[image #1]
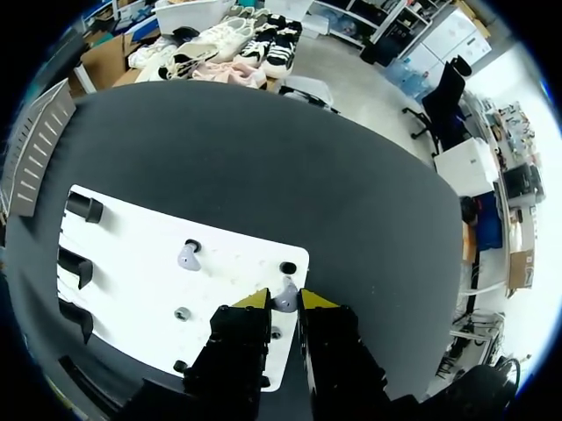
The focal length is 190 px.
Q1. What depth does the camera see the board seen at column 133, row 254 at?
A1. 123 millimetres from the camera.

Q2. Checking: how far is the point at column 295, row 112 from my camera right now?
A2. Around 198 millimetres.

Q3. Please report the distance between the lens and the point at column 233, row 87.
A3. About 185 millimetres.

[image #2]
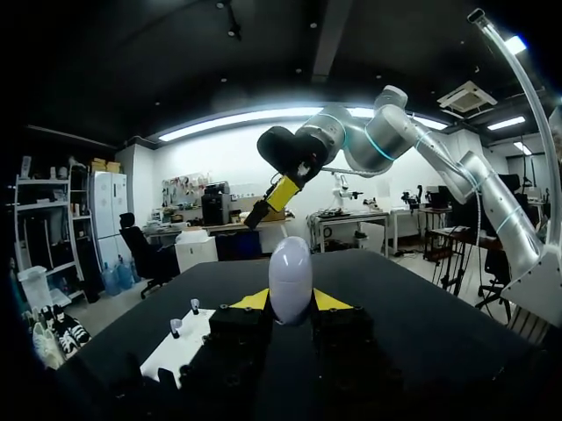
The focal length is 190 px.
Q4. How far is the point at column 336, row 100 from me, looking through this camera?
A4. Close to 2629 millimetres.

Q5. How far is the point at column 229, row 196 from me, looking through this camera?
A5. About 2800 millimetres from the camera.

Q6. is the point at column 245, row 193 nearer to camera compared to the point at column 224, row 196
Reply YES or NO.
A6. NO

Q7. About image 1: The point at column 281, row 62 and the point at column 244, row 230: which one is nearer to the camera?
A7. Looks like the point at column 244, row 230.

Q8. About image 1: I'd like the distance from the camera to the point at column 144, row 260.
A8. I'd say 126 millimetres.

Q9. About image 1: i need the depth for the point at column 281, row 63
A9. Roughly 457 millimetres.

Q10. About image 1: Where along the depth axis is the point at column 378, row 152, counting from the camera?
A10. Close to 221 millimetres.

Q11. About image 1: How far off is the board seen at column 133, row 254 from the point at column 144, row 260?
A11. About 14 millimetres.

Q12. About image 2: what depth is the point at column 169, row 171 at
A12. Approximately 3034 millimetres.

